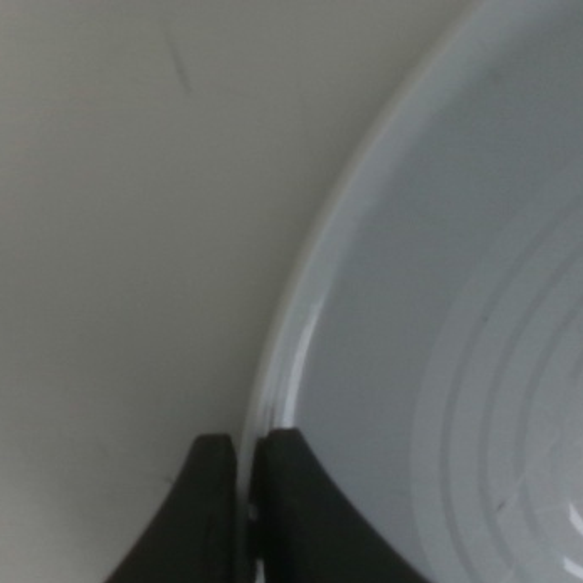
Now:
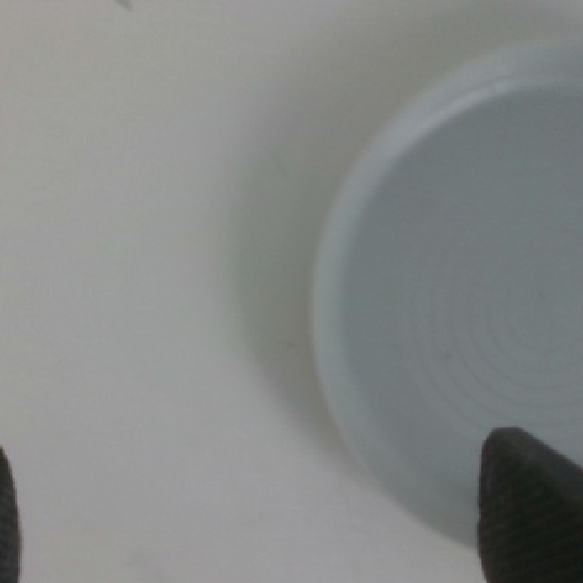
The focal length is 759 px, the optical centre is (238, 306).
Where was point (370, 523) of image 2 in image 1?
out of view
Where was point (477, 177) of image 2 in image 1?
out of view
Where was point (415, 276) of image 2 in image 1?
[432, 300]
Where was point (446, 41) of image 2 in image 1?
out of view
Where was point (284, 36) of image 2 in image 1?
out of view
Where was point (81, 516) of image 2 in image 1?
out of view
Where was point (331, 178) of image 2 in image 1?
[259, 42]
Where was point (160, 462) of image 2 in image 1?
out of view
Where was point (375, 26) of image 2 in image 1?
out of view
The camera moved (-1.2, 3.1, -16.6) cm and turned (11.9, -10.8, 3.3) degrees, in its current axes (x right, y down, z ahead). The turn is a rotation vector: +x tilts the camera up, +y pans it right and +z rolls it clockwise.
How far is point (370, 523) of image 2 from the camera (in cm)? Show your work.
Same point in image 1: out of view, so can't triangulate
Depth: about 28.9 cm
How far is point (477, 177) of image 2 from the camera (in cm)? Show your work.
Same point in image 1: out of view, so can't triangulate
Depth: about 27.3 cm
